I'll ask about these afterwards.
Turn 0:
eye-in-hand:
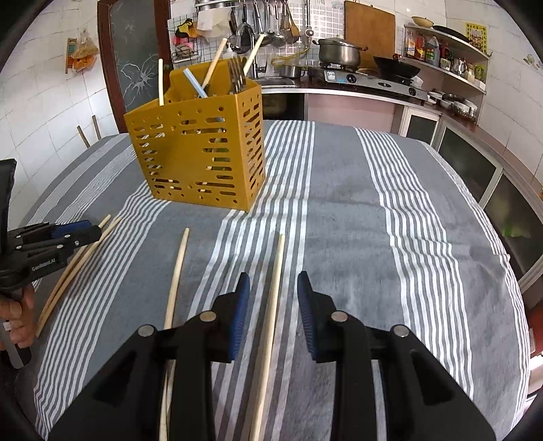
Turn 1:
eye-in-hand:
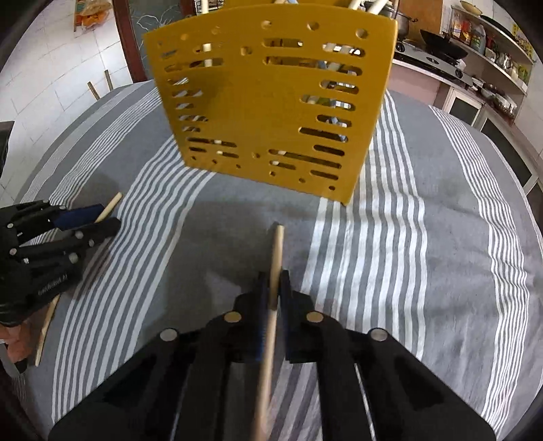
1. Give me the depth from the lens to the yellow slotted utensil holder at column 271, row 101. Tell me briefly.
0.106m or so.
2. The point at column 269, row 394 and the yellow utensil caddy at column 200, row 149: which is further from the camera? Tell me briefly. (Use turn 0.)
the yellow utensil caddy at column 200, row 149
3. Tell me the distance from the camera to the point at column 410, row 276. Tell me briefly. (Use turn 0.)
Looks like 0.162m.
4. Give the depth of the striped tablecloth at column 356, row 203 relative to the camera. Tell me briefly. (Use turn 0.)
Depth: 0.237m.
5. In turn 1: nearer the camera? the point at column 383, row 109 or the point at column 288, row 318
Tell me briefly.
The point at column 288, row 318.
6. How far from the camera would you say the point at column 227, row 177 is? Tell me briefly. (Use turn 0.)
Estimated at 0.215m.
